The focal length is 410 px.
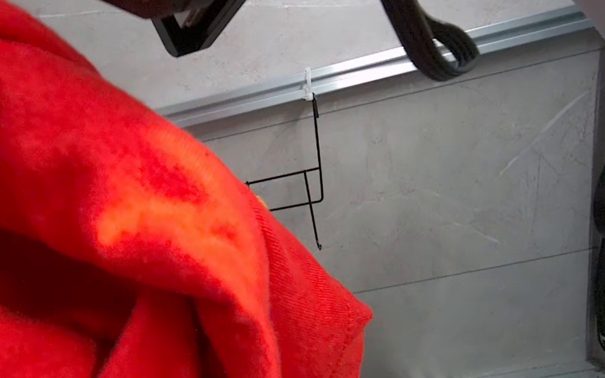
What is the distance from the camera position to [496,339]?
713 mm

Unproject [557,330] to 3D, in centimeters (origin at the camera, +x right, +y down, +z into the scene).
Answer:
(35.9, 19.9, 72.7)

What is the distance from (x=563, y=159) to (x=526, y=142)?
2.18 inches

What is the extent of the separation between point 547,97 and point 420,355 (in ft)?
1.233

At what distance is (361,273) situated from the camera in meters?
0.640

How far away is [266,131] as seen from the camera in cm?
55.0

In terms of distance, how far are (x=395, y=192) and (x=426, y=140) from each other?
0.074 meters

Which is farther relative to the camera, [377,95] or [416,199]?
[416,199]

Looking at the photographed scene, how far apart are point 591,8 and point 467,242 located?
1.535 feet

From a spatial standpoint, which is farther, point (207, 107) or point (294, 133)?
point (294, 133)

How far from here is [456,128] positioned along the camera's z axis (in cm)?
61.2

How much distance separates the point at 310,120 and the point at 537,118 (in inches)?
11.46

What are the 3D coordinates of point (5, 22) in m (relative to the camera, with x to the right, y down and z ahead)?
(-0.055, -0.030, 0.066)

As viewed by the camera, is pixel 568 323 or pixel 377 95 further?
pixel 568 323

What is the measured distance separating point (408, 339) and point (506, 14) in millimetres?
430

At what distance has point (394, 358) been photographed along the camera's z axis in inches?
27.14

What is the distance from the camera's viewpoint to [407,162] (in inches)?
24.00

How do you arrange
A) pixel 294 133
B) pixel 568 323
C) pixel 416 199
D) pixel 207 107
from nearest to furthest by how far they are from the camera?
1. pixel 207 107
2. pixel 294 133
3. pixel 416 199
4. pixel 568 323

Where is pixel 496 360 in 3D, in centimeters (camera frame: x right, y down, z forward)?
(28.2, 24.8, 72.4)

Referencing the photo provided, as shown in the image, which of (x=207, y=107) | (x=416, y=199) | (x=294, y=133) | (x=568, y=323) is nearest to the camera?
(x=207, y=107)

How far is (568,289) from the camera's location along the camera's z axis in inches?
27.93

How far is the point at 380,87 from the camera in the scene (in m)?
0.575

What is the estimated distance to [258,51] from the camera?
0.523 metres
